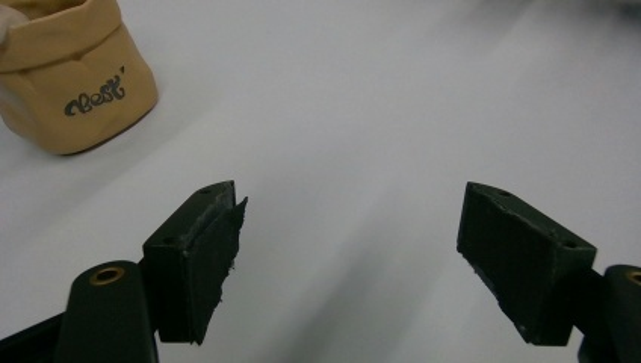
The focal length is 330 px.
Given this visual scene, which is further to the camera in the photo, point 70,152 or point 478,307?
point 70,152

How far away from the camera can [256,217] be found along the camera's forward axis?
186mm

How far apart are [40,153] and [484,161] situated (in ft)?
0.927

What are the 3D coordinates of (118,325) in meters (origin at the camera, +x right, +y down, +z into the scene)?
(-0.033, 0.023, 0.053)

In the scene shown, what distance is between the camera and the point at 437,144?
0.220 m

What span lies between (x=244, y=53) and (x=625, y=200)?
0.281 metres

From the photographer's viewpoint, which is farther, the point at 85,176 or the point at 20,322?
the point at 85,176

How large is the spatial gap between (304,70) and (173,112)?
10.2 centimetres

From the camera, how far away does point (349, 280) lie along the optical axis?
169 millimetres

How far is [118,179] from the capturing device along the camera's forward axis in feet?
0.642

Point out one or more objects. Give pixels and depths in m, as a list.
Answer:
- pouch [71, 77]: 0.169 m

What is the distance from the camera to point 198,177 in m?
0.198

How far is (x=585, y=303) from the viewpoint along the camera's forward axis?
0.221ft

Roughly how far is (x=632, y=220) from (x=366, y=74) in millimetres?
194

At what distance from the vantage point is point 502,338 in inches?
6.20

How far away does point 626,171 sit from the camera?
0.214 metres

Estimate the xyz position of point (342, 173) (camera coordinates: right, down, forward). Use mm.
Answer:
(13, -5, 205)

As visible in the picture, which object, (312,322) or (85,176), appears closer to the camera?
(312,322)
